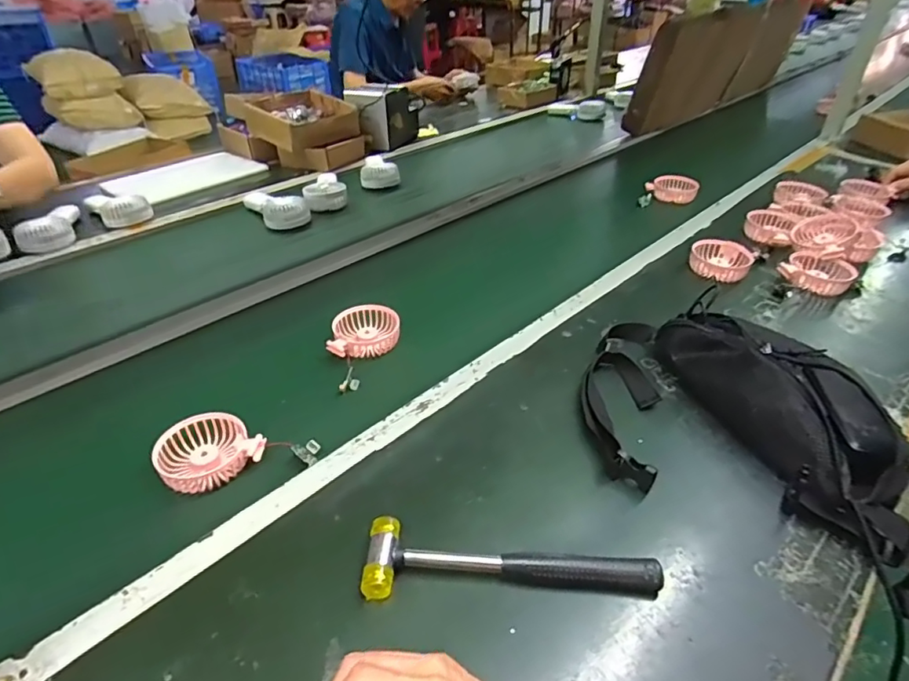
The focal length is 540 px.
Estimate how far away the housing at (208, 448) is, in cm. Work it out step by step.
Edges: (159, 478), (243, 422)
Real size ~ 10.7 cm
Size in pixels = sqrt((243 - 159)**2 + (478 - 422)**2) = 101 px
Depth = focal length * real size / size in pixels = 540 * 10.7 / 101 = 57.2 cm
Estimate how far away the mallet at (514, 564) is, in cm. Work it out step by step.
Edges: (364, 564), (662, 566)
Real size ~ 24.7 cm
Size in pixels = sqrt((662 - 364)**2 + (566 - 564)**2) = 298 px
Depth = focal length * real size / size in pixels = 540 * 24.7 / 298 = 44.8 cm
